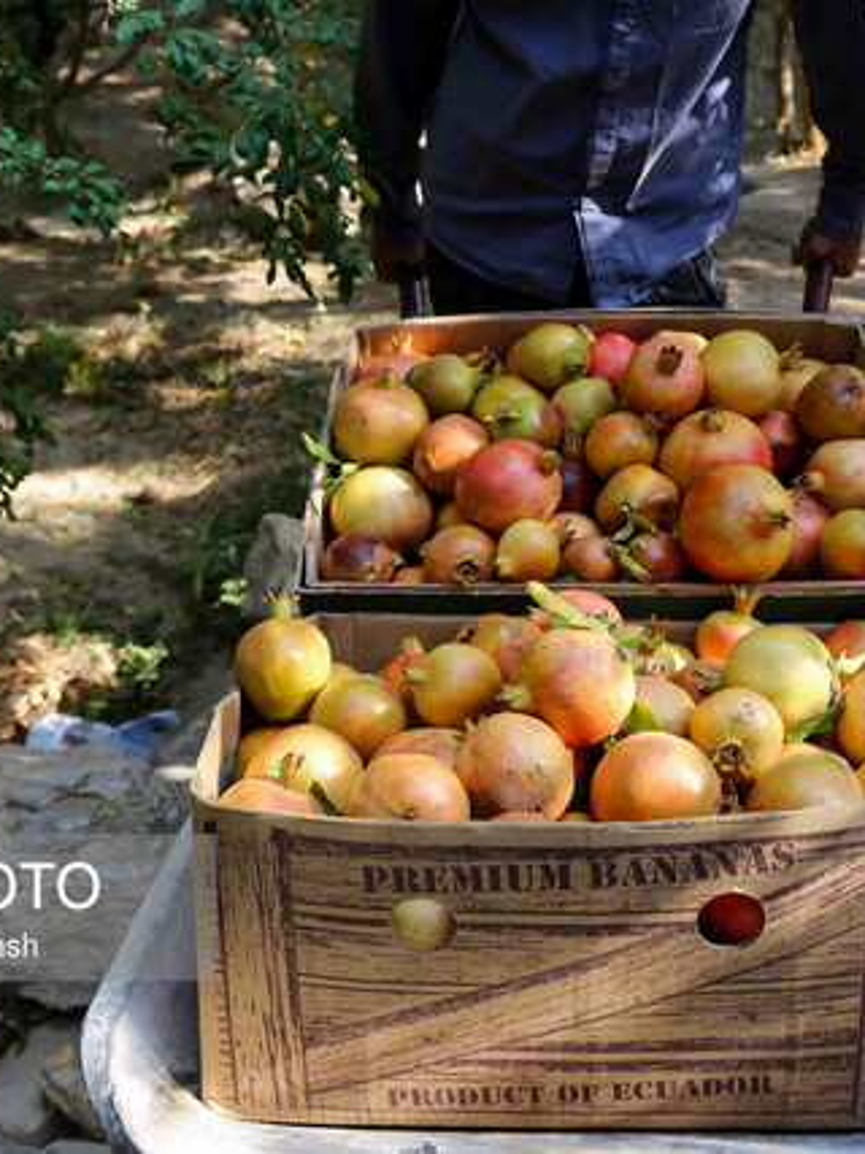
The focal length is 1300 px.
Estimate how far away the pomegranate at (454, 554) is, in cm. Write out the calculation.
Opposite edges: (421, 554), (495, 554)
Real span ≈ 12.5 cm
Span in the image = 495 - 421 = 74 px
Depth = focal length * real span / span in the image = 1300 * 12.5 / 74 = 219.6 cm
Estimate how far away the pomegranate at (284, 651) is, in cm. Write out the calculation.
Opposite edges: (319, 626), (251, 708)
Real span ≈ 15.2 cm
Span in the image = sqrt((319 - 251)^2 + (708 - 626)^2) = 107 px
Depth = focal length * real span / span in the image = 1300 * 15.2 / 107 = 184.7 cm
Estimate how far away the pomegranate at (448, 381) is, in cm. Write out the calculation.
Opposite edges: (406, 378), (490, 378)
Real span ≈ 16.3 cm
Span in the image = 490 - 406 = 84 px
Depth = focal length * real span / span in the image = 1300 * 16.3 / 84 = 252.3 cm
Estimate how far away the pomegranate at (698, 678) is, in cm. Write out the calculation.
Opposite edges: (683, 690), (723, 662)
Real span ≈ 7.4 cm
Span in the image = sqrt((723 - 683)^2 + (690 - 662)^2) = 49 px
Depth = focal length * real span / span in the image = 1300 * 7.4 / 49 = 196.3 cm
